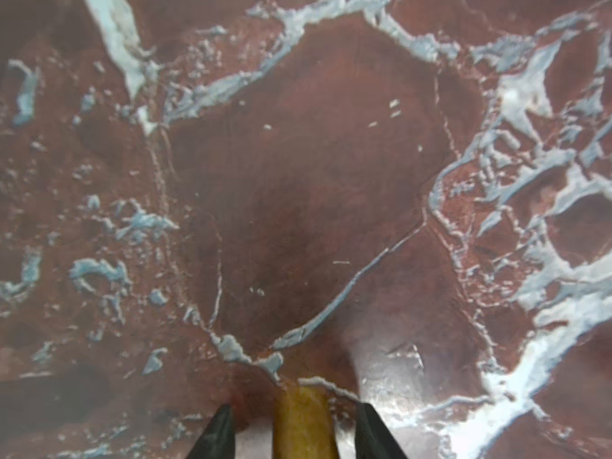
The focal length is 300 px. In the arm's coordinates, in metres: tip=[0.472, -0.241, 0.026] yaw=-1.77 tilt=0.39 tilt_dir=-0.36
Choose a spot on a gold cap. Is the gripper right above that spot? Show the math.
Gold cap: at (305, 452)
Going straight down, the gripper lands at: (294, 416)
Gap right in the picture ≈ 0.001 m
Gap up in the picture ≈ 0.004 m
Picture right, in the arm's axes = (cos(yaw), sin(yaw)) = (cos(-1.77), sin(-1.77)) = (-0.198, -0.980)
Picture up, in the arm's axes = (-sin(yaw), cos(yaw)) = (0.980, -0.198)
Move = gap right × picture right + gap up × picture up = 0.001 × (-0.198, -0.980) + 0.004 × (0.980, -0.198) = (0.004, -0.002) m
Goal = tip + move = (0.472, -0.241) + (0.004, -0.002) = (0.476, -0.243) m
Distance to move = √(0.004² + (-0.002)²) = 0.004 m
Lined up (within 0.02 m)? 0.004 < 0.02, so yes
